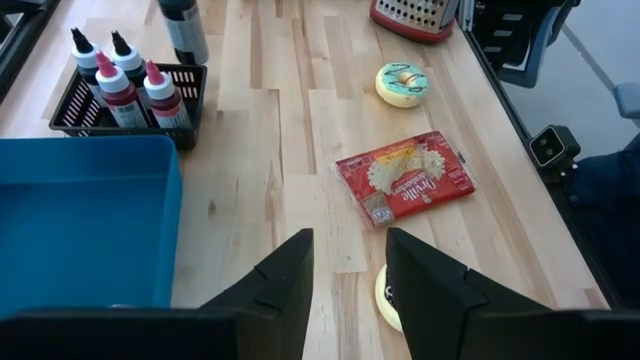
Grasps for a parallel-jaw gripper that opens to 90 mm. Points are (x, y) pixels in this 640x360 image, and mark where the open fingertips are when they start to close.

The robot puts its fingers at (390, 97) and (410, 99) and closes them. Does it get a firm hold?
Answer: No

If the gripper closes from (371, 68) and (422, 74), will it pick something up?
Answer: No

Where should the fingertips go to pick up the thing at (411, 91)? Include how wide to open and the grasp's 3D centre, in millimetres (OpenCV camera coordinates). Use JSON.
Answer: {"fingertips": [[372, 80], [426, 99]], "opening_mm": 90, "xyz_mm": [120, -146, 508]}

